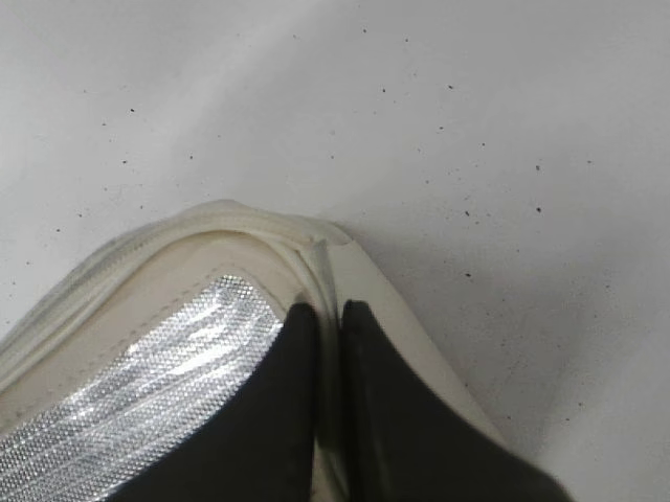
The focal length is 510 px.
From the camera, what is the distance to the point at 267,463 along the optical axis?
6.2 centimetres

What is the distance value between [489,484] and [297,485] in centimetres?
2.1

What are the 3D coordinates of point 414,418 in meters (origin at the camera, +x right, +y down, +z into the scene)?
(0.011, 0.026, 0.072)

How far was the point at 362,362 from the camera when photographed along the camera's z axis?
3.49 inches

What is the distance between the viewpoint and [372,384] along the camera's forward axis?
8.2 centimetres

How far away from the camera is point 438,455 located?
0.063m

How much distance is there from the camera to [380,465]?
0.061 m

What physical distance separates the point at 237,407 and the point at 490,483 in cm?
3.7

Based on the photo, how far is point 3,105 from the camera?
280 mm

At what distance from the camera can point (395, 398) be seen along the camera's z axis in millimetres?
78

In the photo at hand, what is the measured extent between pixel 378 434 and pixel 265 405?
0.018m

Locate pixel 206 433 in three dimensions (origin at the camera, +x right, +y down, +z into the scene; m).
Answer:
(-0.018, 0.027, 0.070)

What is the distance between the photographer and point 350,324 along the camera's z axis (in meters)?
0.102

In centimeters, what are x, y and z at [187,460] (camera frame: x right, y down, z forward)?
(-1.8, 2.8, 6.3)

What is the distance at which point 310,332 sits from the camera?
100 mm
